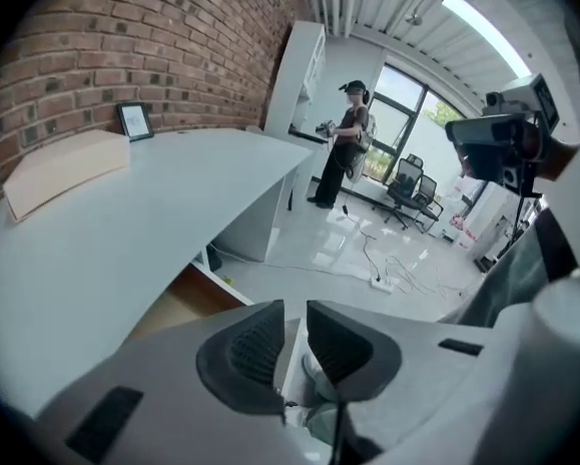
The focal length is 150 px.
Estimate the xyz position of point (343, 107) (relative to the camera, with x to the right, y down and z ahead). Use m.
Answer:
(0.796, -1.897, 1.808)

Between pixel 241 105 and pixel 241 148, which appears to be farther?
pixel 241 105

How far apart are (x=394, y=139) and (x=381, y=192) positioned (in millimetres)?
1051

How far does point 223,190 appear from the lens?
8.26 inches

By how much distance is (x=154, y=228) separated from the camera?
0.403ft

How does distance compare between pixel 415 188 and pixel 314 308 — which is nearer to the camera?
pixel 314 308

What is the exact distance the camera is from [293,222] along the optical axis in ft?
4.795

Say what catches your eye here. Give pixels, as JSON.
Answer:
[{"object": "tall window", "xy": [402, 94]}, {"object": "ceiling strip light", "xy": [473, 24]}]

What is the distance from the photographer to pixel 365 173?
2674 millimetres

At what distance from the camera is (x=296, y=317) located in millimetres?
785

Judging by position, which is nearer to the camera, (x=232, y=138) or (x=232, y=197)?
(x=232, y=197)

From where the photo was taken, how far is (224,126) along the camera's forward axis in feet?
2.712

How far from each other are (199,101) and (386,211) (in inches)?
117.50

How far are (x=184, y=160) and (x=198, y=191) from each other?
152mm

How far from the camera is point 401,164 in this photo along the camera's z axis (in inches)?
81.18

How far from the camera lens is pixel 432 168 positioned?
2.134 m

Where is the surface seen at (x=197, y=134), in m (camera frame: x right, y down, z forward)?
(-0.391, -0.404, 0.510)

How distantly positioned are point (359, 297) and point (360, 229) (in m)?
0.952
